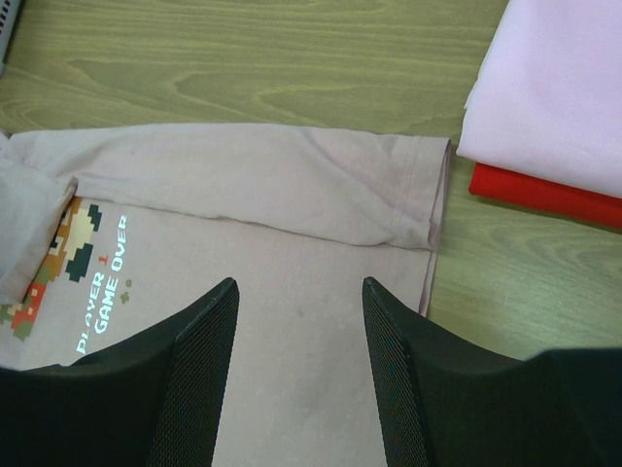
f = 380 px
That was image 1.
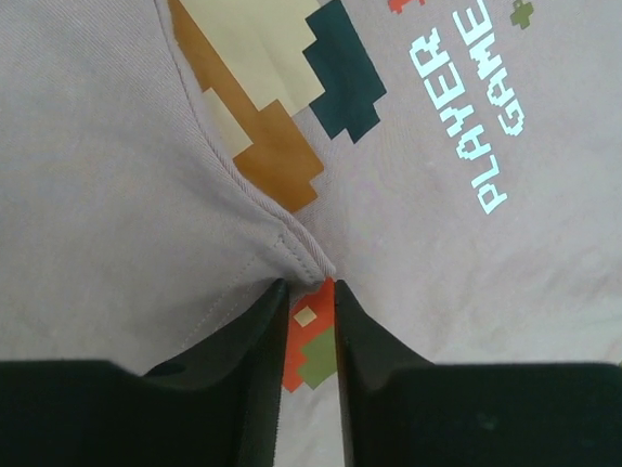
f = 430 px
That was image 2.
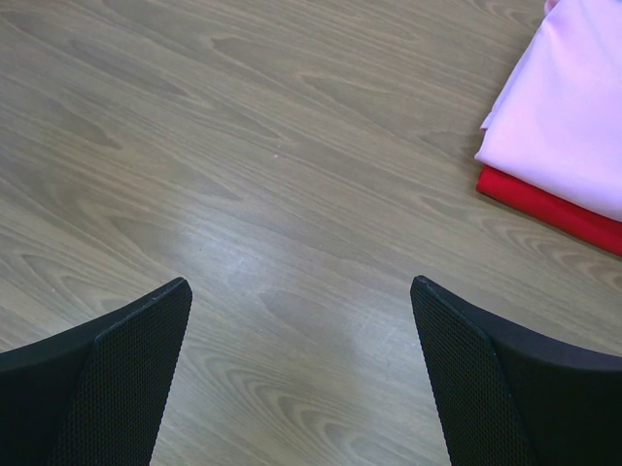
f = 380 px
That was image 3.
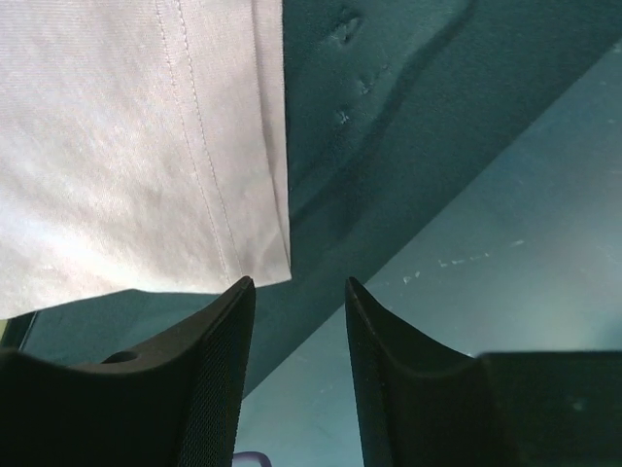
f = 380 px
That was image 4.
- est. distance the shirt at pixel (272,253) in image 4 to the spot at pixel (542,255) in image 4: 14.2 cm
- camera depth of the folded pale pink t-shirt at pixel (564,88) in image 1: 20.3 cm
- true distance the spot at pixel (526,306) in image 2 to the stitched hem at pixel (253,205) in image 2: 15.2 cm
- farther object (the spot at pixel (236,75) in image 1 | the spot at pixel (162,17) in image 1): the spot at pixel (162,17) in image 1
